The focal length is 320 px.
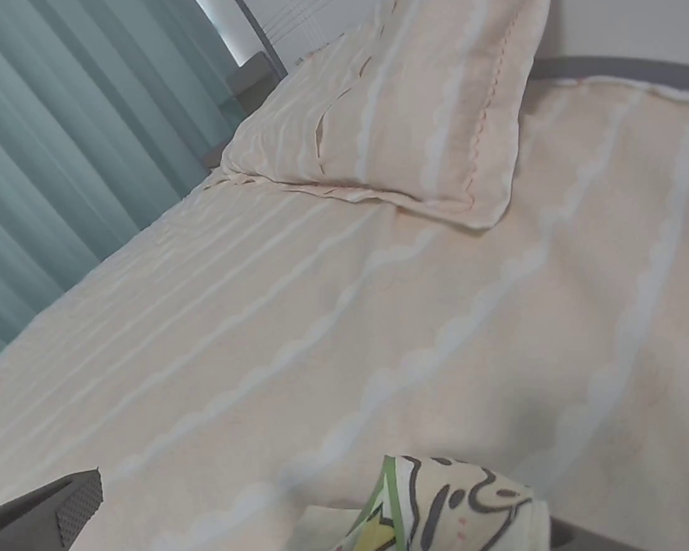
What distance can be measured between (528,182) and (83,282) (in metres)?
0.99

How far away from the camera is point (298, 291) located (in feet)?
0.83

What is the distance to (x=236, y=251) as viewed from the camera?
367mm

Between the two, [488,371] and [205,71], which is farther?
[205,71]

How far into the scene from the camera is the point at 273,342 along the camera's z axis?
0.22 meters

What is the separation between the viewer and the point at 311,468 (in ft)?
0.44

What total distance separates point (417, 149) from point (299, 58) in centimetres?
74.6

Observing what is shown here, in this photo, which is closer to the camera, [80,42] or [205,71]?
[80,42]

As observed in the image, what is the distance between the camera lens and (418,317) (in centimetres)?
18.9

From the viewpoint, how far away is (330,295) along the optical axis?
23.4 centimetres

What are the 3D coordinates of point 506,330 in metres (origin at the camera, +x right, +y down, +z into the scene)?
(0.083, 0.025, 0.163)

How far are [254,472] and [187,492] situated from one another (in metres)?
0.04

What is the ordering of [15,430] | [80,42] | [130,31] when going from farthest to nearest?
[130,31] → [80,42] → [15,430]

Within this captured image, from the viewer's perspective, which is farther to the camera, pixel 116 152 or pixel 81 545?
pixel 116 152

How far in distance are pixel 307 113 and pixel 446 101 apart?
0.707 feet

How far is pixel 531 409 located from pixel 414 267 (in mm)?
118

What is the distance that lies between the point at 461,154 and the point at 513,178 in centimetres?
4.6

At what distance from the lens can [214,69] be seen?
1.14 m

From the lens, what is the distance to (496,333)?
0.16 meters

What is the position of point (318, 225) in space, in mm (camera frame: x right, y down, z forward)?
(-25, -49, 325)

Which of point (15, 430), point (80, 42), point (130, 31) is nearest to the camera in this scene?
point (15, 430)

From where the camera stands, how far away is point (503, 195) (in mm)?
242

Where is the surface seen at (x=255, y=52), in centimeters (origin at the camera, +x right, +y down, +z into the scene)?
(-25.8, -78.1, 99.0)
